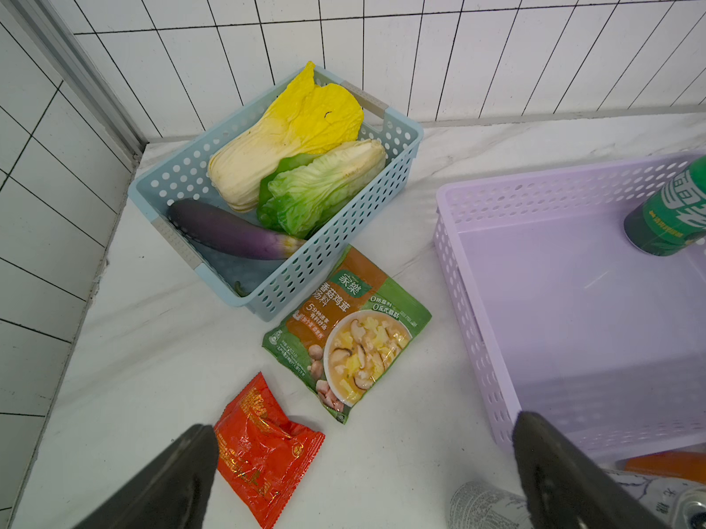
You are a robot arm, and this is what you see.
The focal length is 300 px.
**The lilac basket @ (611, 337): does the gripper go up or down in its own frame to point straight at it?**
down

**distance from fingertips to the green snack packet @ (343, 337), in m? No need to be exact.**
0.23 meters

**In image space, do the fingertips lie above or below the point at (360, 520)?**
above

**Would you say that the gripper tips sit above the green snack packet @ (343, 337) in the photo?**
no

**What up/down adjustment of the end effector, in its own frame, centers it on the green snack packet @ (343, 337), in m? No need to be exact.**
down by 0.12 meters

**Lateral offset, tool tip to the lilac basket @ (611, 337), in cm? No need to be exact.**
right by 29 centimeters

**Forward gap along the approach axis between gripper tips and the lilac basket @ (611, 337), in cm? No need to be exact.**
20 centimeters

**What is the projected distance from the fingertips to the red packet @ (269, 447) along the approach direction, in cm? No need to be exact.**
11 centimeters

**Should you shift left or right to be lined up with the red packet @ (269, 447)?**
left

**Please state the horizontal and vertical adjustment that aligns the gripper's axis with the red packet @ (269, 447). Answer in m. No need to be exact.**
left by 0.07 meters / down by 0.18 meters

